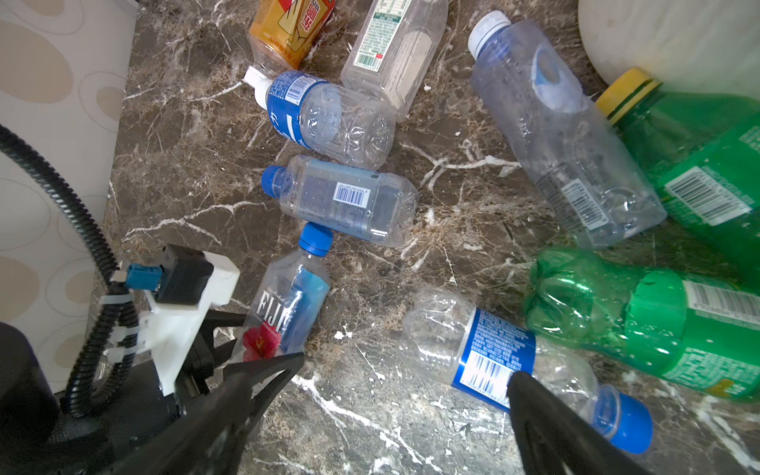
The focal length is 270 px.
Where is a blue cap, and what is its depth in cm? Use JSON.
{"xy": [315, 243], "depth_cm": 24.2}
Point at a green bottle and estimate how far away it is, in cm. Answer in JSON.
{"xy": [671, 322], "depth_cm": 14.0}
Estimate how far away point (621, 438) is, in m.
0.160
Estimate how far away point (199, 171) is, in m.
0.385
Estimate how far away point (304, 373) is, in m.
0.289
